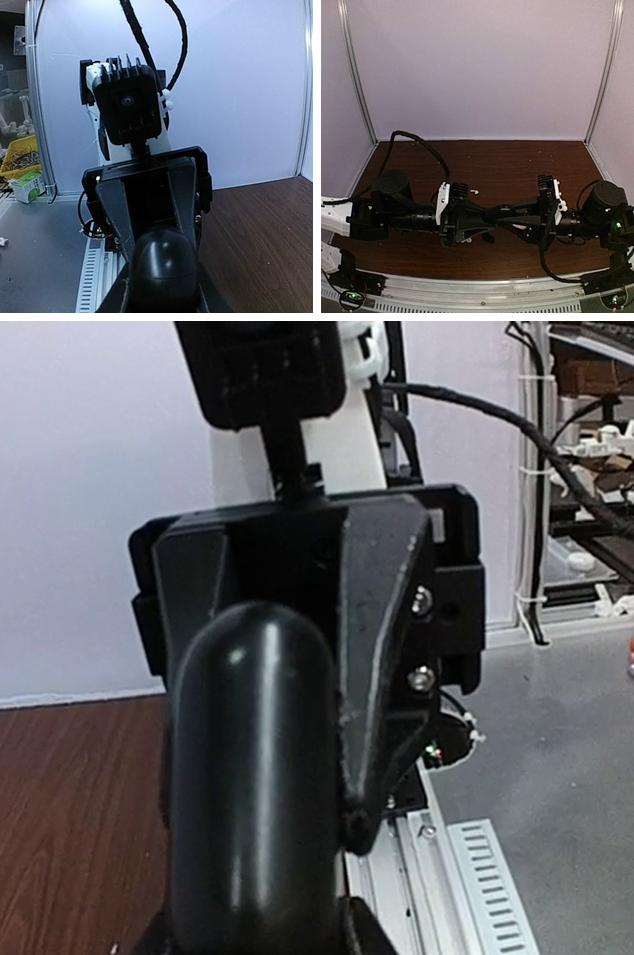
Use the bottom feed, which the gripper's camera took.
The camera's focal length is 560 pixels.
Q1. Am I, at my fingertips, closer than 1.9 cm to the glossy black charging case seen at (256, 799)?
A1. no

